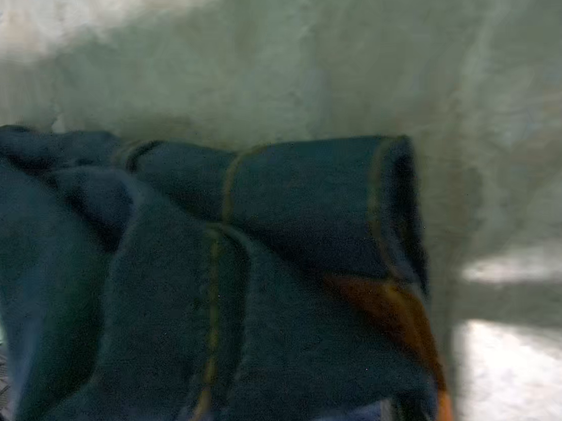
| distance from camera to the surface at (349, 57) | 91 millimeters. |
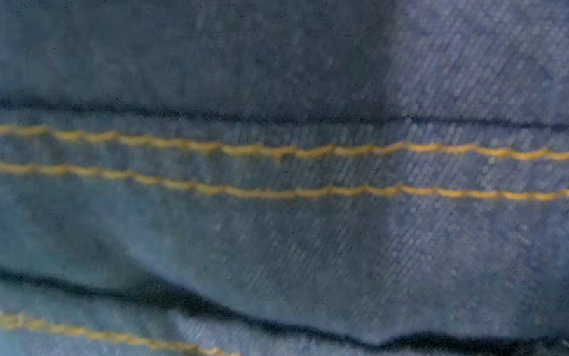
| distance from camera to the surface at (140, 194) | 88 millimeters. |
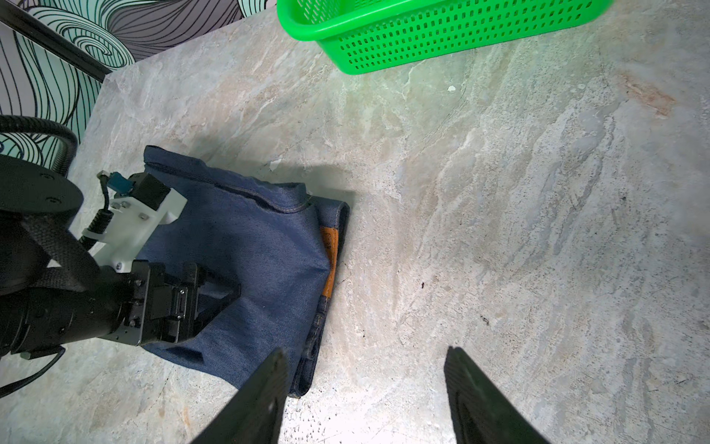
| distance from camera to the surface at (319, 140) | 336 millimeters. |
